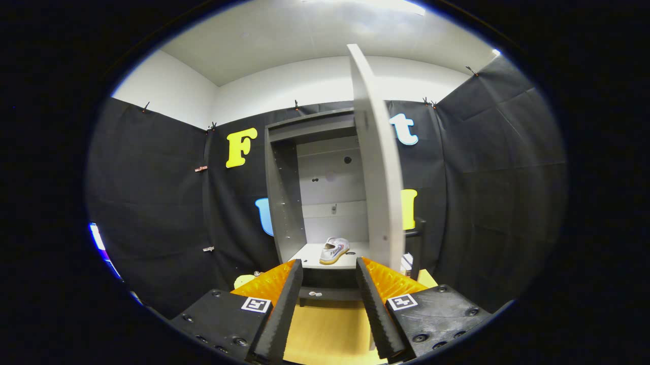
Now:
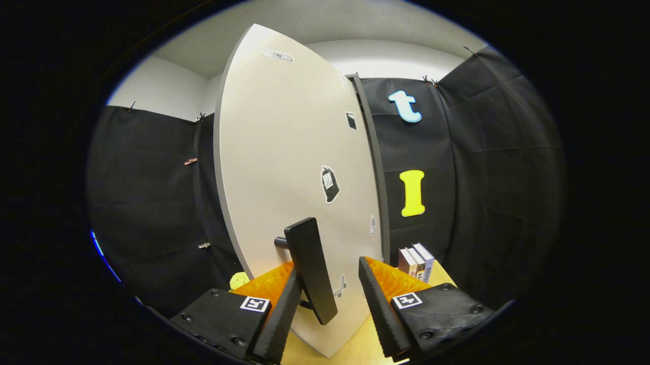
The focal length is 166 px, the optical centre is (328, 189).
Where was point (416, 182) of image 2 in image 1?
[409, 200]
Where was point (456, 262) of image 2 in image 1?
[445, 272]
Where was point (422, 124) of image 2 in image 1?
[418, 146]
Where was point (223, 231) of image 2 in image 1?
[228, 237]
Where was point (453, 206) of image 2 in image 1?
[443, 221]
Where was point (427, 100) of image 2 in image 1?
[425, 122]
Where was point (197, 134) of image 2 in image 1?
[208, 142]
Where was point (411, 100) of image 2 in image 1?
[410, 123]
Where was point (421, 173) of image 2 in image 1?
[415, 192]
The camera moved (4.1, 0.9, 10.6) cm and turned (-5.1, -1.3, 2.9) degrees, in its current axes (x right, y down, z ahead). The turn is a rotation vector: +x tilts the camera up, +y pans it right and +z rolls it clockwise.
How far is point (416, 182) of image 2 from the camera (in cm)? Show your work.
Match in image 1: (409, 200)
Lens distortion: too large to triangulate
Depth ≈ 88.0 cm
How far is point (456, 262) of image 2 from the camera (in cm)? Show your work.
Match in image 1: (445, 272)
Lens distortion: too large to triangulate
Depth ≈ 78.1 cm
